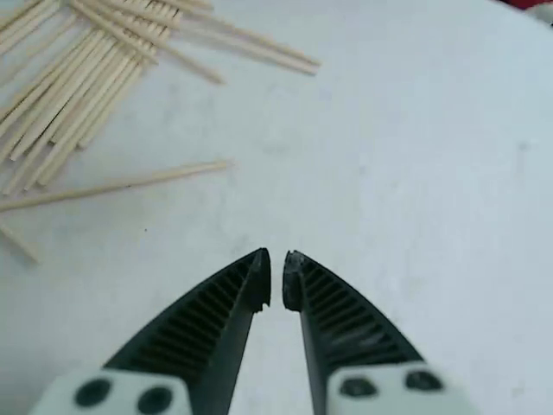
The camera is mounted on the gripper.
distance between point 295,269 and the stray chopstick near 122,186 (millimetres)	203
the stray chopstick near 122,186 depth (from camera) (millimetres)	281
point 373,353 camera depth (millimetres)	83
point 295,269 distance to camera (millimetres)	117
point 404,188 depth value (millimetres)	332
